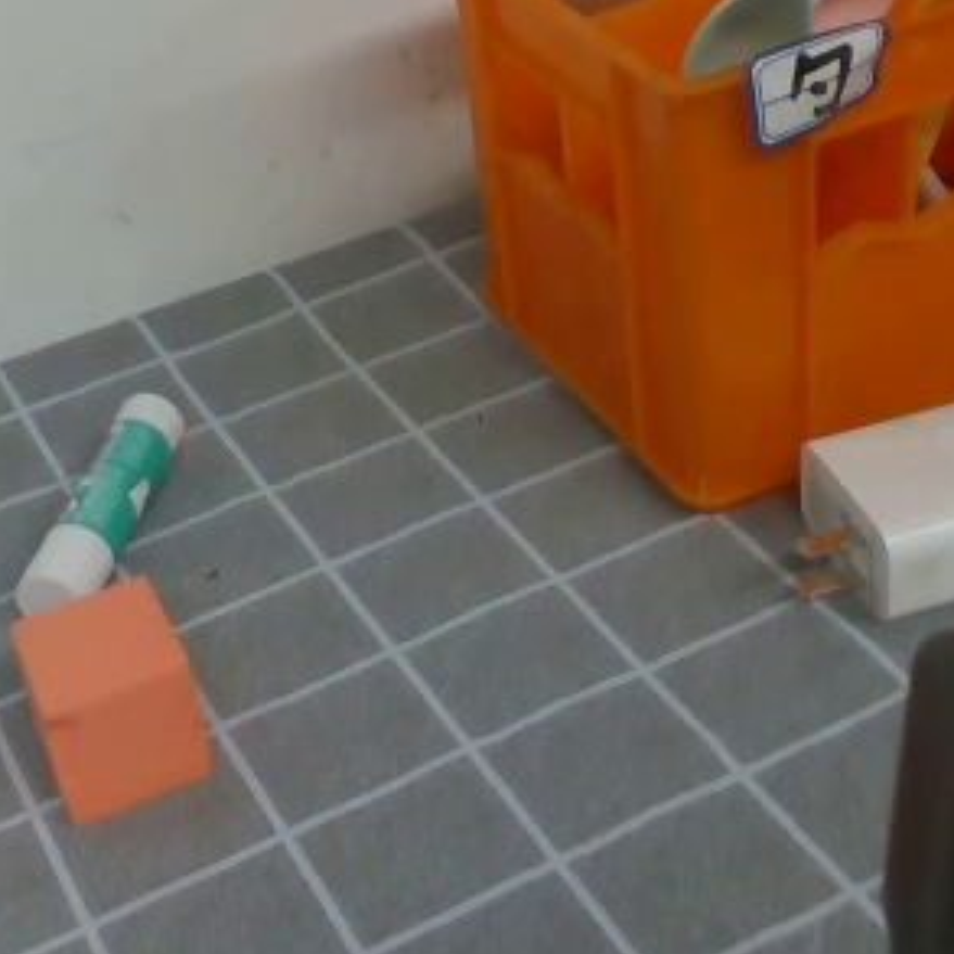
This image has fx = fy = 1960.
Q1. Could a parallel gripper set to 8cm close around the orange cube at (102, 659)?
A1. yes

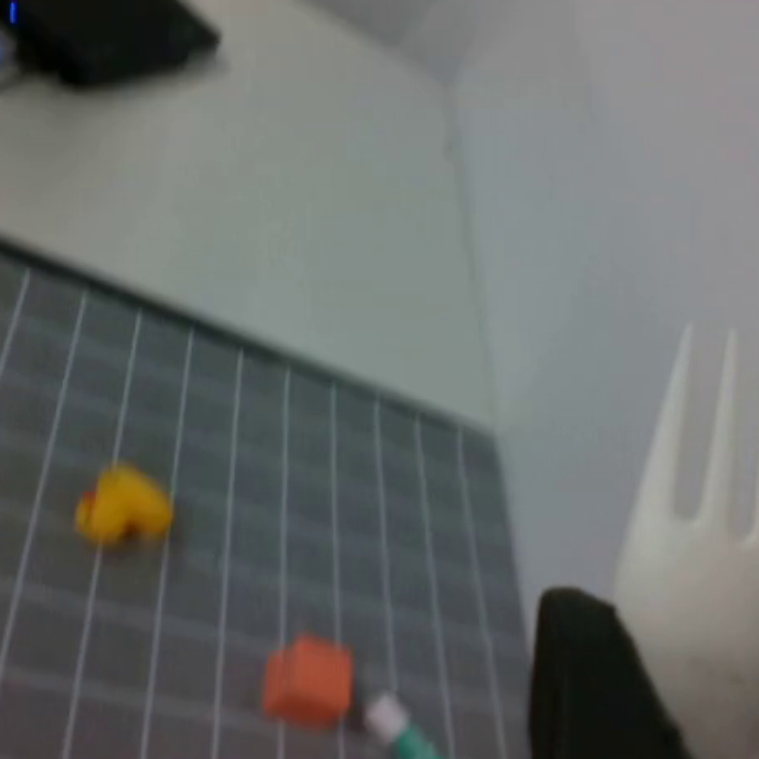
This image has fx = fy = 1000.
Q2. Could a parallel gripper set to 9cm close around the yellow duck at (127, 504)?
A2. yes

